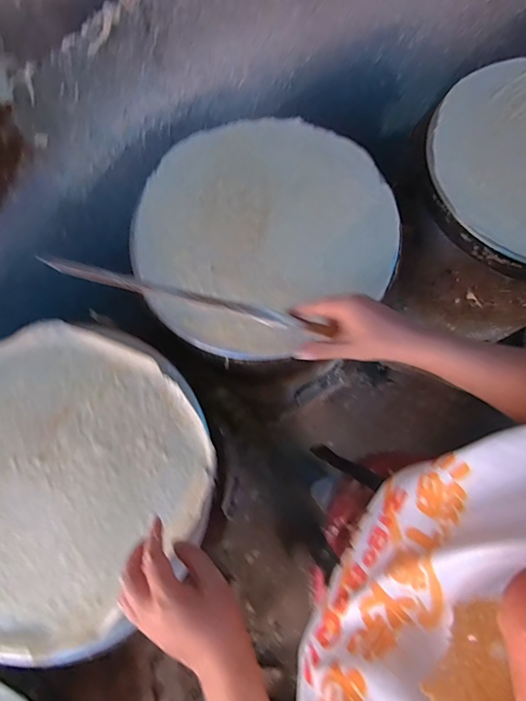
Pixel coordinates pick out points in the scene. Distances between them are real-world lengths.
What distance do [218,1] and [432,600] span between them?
0.783 meters

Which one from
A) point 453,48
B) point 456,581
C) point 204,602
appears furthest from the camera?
point 453,48

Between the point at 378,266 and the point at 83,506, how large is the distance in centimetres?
47.3

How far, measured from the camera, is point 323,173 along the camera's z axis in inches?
22.97

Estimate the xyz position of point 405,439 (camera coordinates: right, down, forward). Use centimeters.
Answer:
(47.5, 29.7, 136.4)

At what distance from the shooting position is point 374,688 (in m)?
0.240

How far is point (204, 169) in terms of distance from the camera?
60.4cm

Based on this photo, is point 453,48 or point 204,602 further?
point 453,48

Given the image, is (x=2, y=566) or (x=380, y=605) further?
(x=2, y=566)

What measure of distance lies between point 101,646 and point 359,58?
3.551ft

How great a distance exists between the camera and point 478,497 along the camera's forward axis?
27.3 centimetres

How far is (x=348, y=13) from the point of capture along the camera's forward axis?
0.760m

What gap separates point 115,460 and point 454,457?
0.369m

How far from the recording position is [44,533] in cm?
46.4

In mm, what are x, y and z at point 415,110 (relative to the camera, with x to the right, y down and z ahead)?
(382, -601, 1021)

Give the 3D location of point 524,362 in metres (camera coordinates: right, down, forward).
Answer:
(0.245, 0.012, 0.382)

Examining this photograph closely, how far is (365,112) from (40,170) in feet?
2.386

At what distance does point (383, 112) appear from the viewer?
3.240 feet

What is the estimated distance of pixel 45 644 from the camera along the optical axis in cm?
43.9

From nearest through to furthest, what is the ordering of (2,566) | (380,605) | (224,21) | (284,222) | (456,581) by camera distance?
1. (456,581)
2. (380,605)
3. (2,566)
4. (284,222)
5. (224,21)

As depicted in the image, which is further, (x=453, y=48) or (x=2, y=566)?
(x=453, y=48)

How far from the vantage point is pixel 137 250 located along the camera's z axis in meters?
0.574

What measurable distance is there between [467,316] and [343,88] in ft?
1.828
